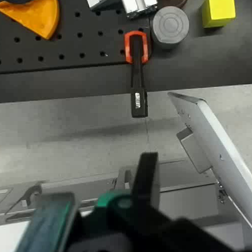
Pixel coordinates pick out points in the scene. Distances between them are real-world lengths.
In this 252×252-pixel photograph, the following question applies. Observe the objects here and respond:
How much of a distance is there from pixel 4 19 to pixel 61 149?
0.83m

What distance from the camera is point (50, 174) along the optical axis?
4.254 ft

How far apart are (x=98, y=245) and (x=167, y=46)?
0.38m

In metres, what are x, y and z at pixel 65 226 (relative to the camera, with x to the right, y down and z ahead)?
(-0.016, 0.028, 0.106)

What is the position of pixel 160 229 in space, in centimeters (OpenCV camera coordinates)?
(0.9, 2.7, 9.5)

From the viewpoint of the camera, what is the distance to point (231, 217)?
0.84 meters

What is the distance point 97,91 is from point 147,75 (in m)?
0.07

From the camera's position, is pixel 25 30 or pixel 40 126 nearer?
pixel 25 30

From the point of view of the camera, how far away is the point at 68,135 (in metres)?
1.28

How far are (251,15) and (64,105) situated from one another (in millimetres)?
874

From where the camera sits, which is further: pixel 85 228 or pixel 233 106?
pixel 233 106

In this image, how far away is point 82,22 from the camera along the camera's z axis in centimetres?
48.6

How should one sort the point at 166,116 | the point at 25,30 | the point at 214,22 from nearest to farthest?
the point at 214,22, the point at 25,30, the point at 166,116

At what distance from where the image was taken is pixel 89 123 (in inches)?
50.32

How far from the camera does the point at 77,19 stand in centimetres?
48.6

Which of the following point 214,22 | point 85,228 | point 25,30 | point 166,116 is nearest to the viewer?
point 85,228

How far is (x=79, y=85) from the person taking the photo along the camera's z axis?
0.51 metres

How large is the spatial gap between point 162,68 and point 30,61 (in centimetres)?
16.7

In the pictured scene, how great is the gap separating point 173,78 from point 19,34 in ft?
0.66

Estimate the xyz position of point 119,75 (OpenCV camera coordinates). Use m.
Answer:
(-0.008, -0.067, 0.500)

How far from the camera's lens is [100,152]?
1287 mm

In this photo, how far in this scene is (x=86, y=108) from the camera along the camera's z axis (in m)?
1.27
